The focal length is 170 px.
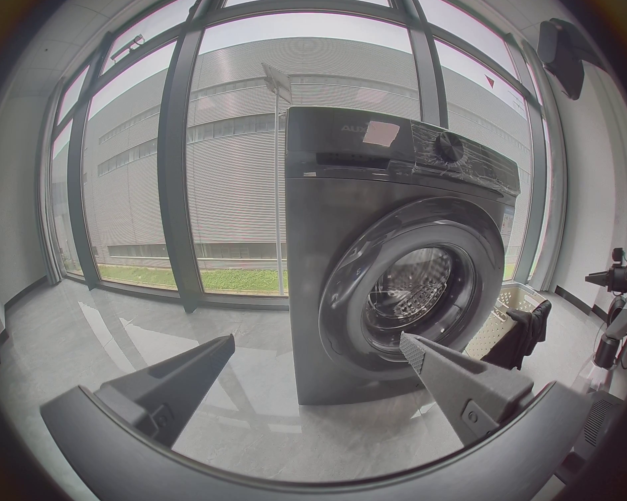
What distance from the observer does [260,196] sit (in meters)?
0.895

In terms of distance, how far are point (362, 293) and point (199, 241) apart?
1044 mm

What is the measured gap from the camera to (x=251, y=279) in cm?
105.6

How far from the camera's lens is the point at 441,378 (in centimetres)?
5.4

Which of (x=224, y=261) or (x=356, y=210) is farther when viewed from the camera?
(x=224, y=261)

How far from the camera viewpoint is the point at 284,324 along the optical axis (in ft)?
3.002

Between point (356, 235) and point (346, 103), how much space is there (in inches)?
35.02

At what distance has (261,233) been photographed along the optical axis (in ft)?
3.152

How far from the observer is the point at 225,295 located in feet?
3.535

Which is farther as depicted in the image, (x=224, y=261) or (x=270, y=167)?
(x=224, y=261)

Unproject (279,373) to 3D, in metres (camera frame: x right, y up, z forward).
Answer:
(-0.140, -0.515, 0.620)

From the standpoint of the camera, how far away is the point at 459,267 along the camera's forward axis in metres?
0.342

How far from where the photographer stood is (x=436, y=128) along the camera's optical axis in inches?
9.22

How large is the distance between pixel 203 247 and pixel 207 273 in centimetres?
18.3

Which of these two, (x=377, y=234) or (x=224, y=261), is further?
(x=224, y=261)

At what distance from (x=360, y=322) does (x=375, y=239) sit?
0.177 m

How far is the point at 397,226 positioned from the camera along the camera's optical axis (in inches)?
10.31

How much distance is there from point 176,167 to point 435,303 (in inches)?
52.28

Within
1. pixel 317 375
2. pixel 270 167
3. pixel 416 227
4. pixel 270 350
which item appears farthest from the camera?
pixel 270 167

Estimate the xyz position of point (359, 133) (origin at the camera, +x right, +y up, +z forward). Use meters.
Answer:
(0.071, 0.184, 0.234)

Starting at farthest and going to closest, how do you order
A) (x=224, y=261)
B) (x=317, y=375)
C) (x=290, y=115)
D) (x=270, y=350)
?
(x=224, y=261) → (x=270, y=350) → (x=317, y=375) → (x=290, y=115)

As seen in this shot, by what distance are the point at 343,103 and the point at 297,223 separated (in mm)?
888

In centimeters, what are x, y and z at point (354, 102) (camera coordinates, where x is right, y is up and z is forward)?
(22.2, 80.2, 73.7)
